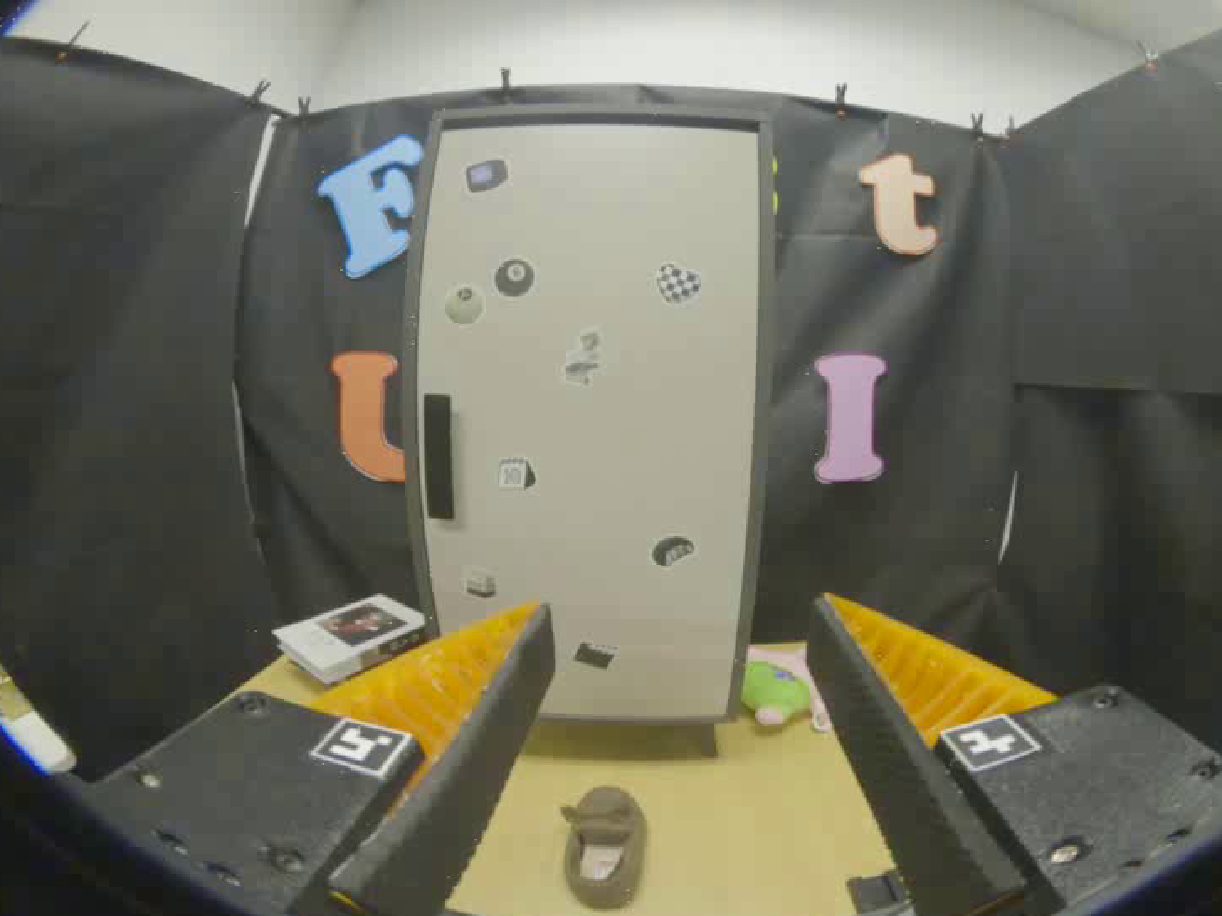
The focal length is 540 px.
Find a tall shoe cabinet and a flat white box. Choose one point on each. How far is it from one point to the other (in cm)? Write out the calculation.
Tall shoe cabinet: at (595, 409), depth ~ 55.3 cm
Flat white box: at (348, 636), depth ~ 65.2 cm
Difference in the image plane ~ 58.6 cm
Depth difference = 65.2 - 55.3 = 9.9 cm
Total distance = sqrt(difference in the image plane**2 + depth difference**2) = sqrt(58.6**2 + 9.9**2) = 59.4 cm
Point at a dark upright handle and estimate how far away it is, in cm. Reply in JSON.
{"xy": [439, 454], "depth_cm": 53.7}
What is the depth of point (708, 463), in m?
0.561
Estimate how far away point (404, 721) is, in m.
0.080
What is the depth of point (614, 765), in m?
0.589
